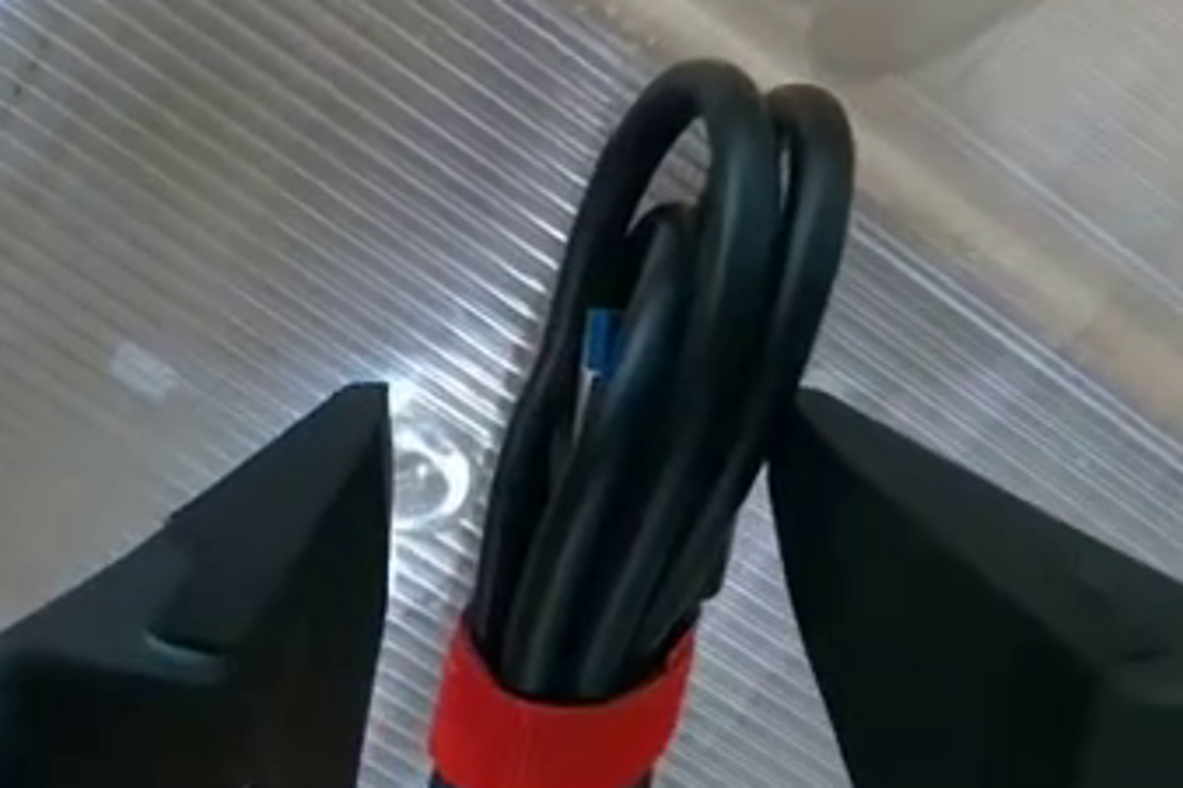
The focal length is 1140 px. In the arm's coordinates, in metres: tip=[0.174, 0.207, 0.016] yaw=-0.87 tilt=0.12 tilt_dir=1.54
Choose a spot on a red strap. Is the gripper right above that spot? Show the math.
Red strap: pixel (565, 723)
Going straight down, the gripper lands at: (612, 444)
Gap right in the image: about -0.004 m
Gap up in the image: about -0.023 m
Image right, in the arm's axes = (cos(yaw), sin(yaw)) = (cos(-0.87), sin(-0.87)) = (0.645, -0.764)
Image up, in the arm's axes = (-sin(yaw), cos(yaw)) = (0.764, 0.645)
Move = gap right * image right + gap up * image up = -0.004 * (0.645, -0.764) + (-0.023) * (0.764, 0.645) = (-0.020, -0.012) m
Goal = tip + move = (0.174, 0.207) + (-0.020, -0.012) = (0.154, 0.195) m
Length of the move = sqrt((-0.020)^2 + (-0.012)^2) = 0.023 m
Lined up (within 0.02 m)? 0.023 >= 0.02, so no
